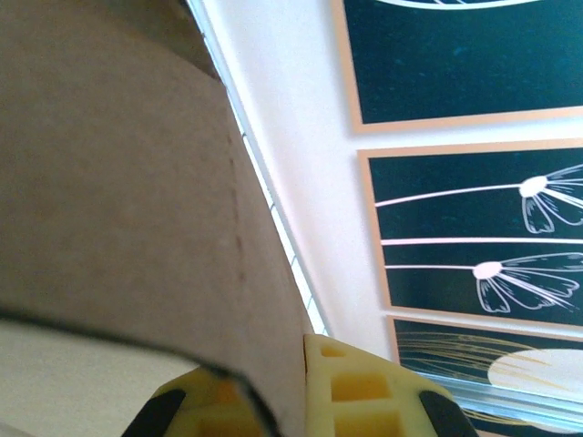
Relative to the camera, is point column 376, row 384 nearer than point column 550, row 200? Answer yes or no.
=> Yes.
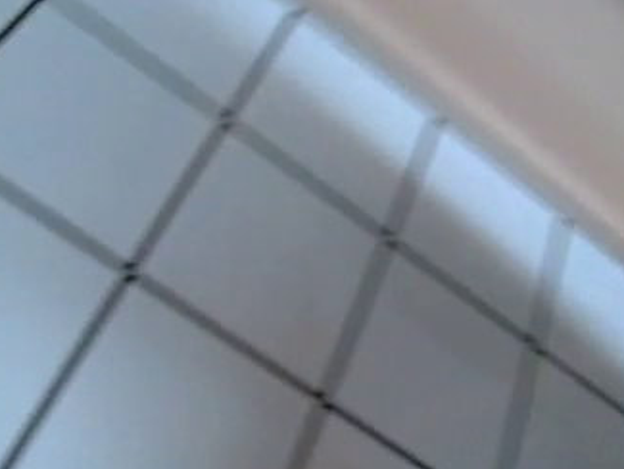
Relative to the camera, is point column 2, row 139 nearer than point column 144, row 4? Answer yes or no.
=> Yes.
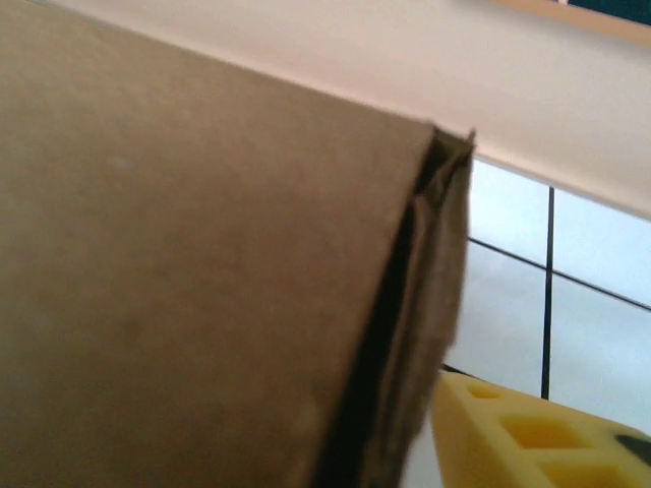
Relative to the camera, is point column 504, row 147 nearer than point column 483, row 346? Answer yes or no.
=> No.
